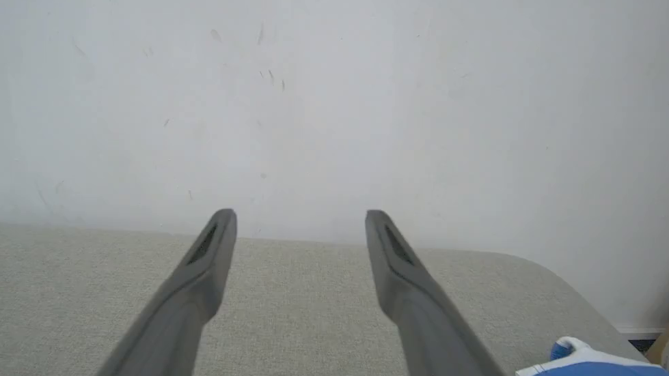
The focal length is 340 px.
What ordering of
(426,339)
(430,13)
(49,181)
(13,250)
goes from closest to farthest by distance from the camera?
(426,339) < (13,250) < (430,13) < (49,181)

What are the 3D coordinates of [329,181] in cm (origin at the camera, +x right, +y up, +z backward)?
(-0.9, 1.0, -57.0)

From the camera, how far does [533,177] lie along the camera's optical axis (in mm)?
602

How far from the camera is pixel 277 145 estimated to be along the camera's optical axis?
53.1cm

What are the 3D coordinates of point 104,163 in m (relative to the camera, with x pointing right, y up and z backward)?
(-0.376, 0.040, -0.518)

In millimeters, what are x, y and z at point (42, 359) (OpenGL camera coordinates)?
(-230, -136, -243)

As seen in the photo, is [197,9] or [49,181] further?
[49,181]

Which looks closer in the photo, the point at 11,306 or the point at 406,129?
the point at 11,306

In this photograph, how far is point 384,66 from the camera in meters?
0.49

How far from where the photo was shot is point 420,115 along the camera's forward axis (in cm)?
53.1

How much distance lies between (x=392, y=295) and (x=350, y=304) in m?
0.29

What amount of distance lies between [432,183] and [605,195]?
0.32 metres

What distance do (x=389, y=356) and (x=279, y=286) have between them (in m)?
0.13

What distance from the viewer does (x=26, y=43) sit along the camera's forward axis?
0.42m

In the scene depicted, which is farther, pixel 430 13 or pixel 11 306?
pixel 430 13

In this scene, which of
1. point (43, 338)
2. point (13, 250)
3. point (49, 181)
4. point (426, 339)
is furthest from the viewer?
point (49, 181)

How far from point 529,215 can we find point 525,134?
15.9 centimetres

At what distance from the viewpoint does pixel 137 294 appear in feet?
1.06

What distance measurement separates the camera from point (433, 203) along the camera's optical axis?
1.995 ft

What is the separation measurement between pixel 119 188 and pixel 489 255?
0.60 meters

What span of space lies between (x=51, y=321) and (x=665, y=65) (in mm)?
857

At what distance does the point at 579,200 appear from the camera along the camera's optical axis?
0.63 meters

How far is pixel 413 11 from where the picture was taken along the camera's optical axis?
46.1cm
